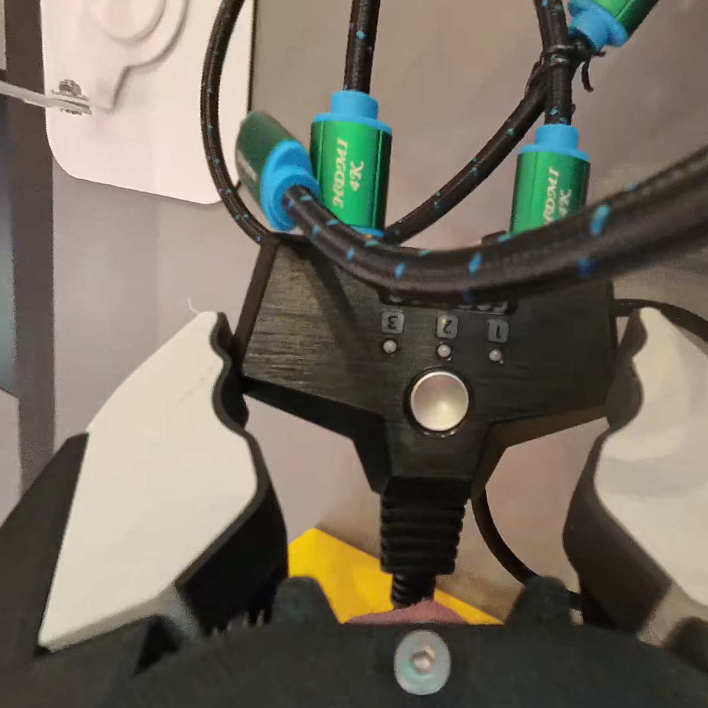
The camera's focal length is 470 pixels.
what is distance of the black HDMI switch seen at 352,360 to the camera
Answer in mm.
111 millimeters
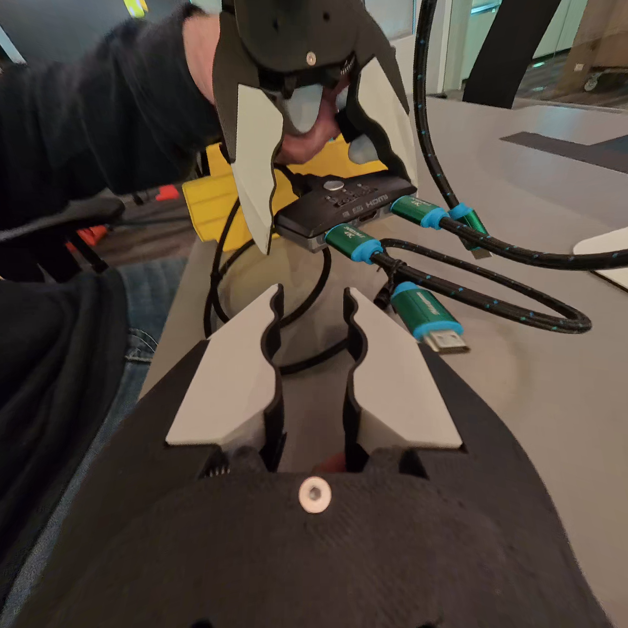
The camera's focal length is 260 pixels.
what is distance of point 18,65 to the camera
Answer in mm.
254 millimeters
